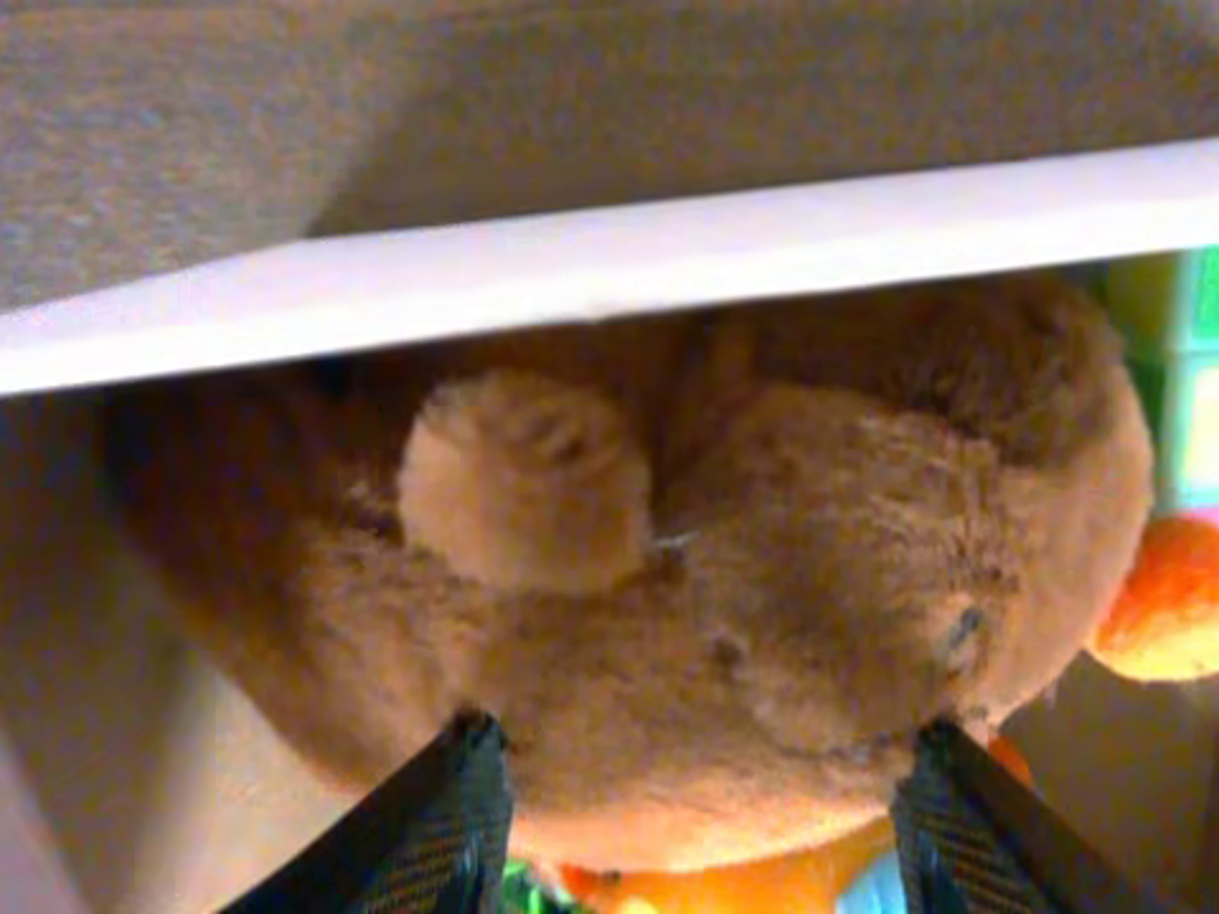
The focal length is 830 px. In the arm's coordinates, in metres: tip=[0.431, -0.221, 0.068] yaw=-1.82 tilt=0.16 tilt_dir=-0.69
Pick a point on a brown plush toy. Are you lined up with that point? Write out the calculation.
Brown plush toy: at (730, 536)
Going straight down, the gripper lands at: (700, 746)
Offset right in the image ≈ 0.004 m
Offset up in the image ≈ 0.027 m
Image right, in the arm's axes = (cos(yaw), sin(yaw)) = (cos(-1.82), sin(-1.82)) = (-0.247, -0.969)
Image up, in the arm's axes = (-sin(yaw), cos(yaw)) = (0.969, -0.247)
Move = offset right * image right + offset up * image up = 0.004 * (-0.247, -0.969) + 0.027 * (0.969, -0.247) = (0.025, -0.011) m
Goal = tip + move = (0.431, -0.221) + (0.025, -0.011) = (0.456, -0.232) m
Length of the move = sqrt(0.025^2 + (-0.011)^2) = 0.027 m
Lined up (within 0.02 m)? 0.027 >= 0.02, so no
